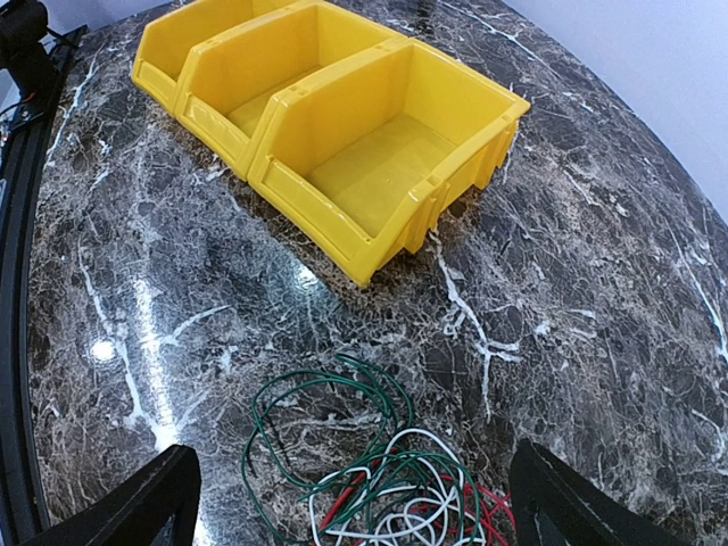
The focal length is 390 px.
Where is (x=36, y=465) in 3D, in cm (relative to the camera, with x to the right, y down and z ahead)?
(-22.8, 13.8, 19.2)

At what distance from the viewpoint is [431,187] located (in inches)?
8.20

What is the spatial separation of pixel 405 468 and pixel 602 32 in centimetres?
59.5

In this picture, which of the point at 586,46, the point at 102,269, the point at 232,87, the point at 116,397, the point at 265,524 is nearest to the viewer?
the point at 265,524

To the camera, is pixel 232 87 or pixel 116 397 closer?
pixel 116 397

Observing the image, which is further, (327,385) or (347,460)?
(327,385)

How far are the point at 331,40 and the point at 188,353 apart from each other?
314mm

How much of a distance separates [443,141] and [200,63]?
0.224 metres

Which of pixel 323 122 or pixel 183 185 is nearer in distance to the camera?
pixel 323 122

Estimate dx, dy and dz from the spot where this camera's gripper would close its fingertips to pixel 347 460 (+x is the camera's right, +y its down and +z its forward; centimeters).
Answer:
(-0.4, 5.8, 11.9)

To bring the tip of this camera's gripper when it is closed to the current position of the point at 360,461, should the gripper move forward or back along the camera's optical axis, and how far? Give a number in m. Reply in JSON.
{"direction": "forward", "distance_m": 0.109}

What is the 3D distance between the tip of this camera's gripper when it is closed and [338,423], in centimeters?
13.5

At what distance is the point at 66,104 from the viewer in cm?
37.9

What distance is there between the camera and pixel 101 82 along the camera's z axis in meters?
0.396

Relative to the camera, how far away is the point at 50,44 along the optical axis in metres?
0.473

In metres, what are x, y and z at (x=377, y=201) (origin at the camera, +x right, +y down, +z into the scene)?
(0.018, -0.055, 0.297)

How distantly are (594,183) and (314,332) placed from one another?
0.295 metres

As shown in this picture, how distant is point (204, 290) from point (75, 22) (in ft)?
2.213

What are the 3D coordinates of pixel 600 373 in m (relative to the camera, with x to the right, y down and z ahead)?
(0.177, 0.072, 0.236)

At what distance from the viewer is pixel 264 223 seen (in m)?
0.289

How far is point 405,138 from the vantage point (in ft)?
1.086

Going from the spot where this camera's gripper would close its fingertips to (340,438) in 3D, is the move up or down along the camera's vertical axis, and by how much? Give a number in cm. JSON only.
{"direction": "down", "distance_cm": 4.6}

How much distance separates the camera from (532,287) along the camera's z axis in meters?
0.268

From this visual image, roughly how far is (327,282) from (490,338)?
0.387ft

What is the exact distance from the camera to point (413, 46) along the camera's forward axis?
0.282m

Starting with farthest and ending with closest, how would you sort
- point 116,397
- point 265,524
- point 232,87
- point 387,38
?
point 232,87, point 387,38, point 116,397, point 265,524

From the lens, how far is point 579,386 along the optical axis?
233mm
